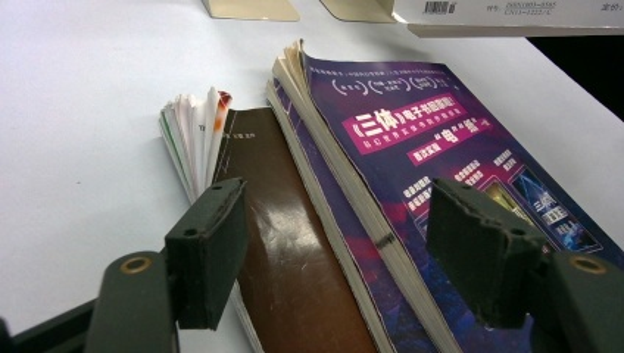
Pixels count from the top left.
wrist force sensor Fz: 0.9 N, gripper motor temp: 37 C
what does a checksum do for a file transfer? It lets the receiver check whether the data was corrupted or changed along the way.
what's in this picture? Two dark gripper fingers are in front of a brown-covered book or magazine and some purple ones with Chinese text, all lying on a white surface.
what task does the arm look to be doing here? It looks like it's lining up to grasp one of the magazines or books on the table.
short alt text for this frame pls Gripper over magazines on a white table
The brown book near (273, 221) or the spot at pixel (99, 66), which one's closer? The brown book near (273, 221).
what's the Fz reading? 0.9 N
